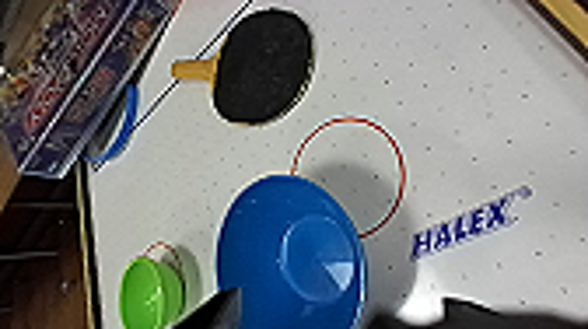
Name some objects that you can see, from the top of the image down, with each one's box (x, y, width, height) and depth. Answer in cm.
board game box: [0, 0, 178, 178]; 54.8 cm
black ping pong paddle: [172, 10, 143, 112]; 38.5 cm
blue bowl: [217, 175, 151, 154]; 33.2 cm
green cup: [119, 256, 67, 73]; 46.7 cm

